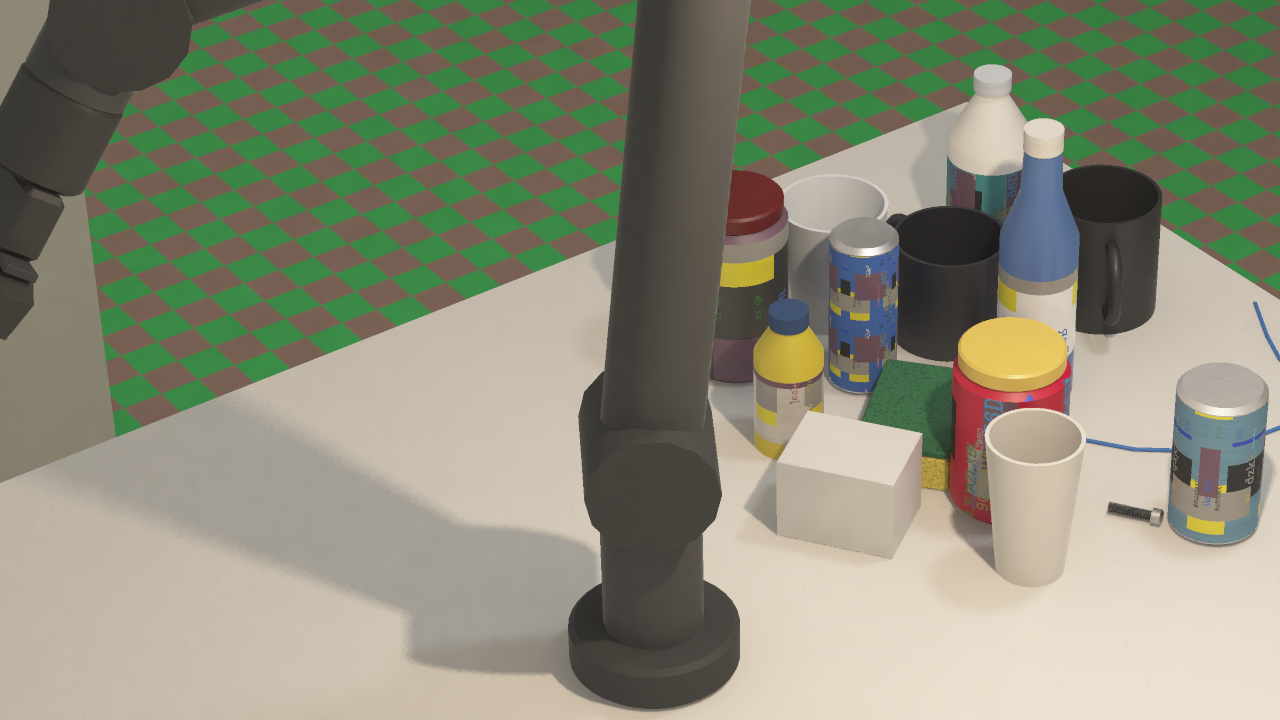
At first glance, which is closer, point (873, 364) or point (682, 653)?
point (682, 653)

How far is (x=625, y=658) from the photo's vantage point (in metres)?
2.558

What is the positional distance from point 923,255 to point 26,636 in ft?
2.562

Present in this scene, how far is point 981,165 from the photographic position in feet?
9.610

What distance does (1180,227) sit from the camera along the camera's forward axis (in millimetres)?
4325

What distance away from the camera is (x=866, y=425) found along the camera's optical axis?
8.940ft

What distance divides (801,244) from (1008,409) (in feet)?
0.971

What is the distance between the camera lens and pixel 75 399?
12.858 ft

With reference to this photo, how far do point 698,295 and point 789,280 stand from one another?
0.540 m

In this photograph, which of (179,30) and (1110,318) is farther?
(1110,318)

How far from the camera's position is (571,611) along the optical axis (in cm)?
260.9

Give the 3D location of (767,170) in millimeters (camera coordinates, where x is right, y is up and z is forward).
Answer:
(153, 227, 4453)

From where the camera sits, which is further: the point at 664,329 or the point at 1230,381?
the point at 1230,381

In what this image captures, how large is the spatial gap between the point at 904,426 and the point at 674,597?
12.31 inches

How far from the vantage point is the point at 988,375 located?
8.722 ft

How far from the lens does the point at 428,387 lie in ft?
9.510

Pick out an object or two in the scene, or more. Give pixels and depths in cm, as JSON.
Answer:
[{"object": "bottle", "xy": [786, 376], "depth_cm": 276.2}, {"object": "mug", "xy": [1114, 246], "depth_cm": 287.6}]

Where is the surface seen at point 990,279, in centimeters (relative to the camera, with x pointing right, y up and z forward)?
(27.2, 6.2, 288.0)
